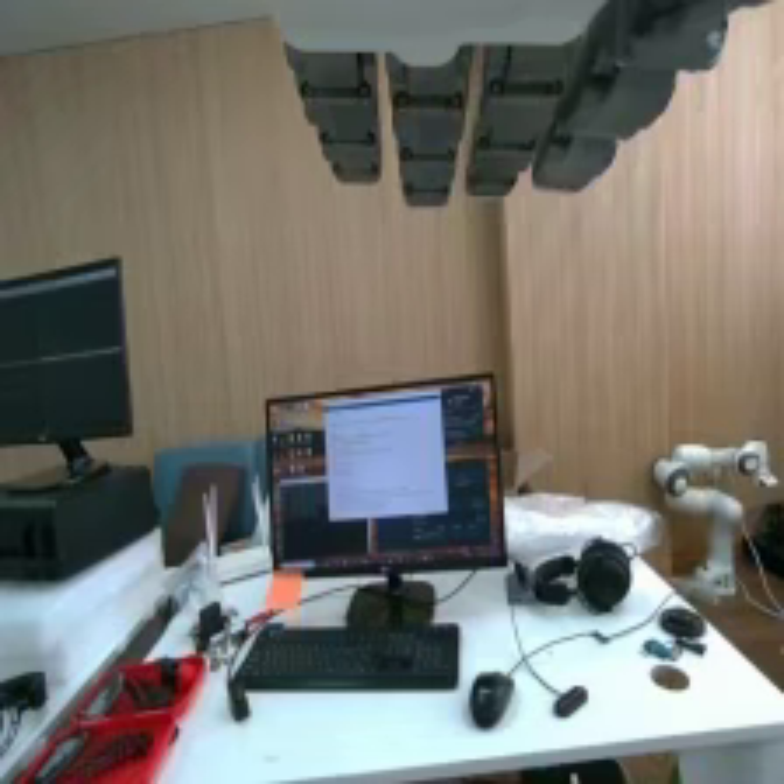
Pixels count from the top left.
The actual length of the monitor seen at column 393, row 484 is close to 52.7 cm.
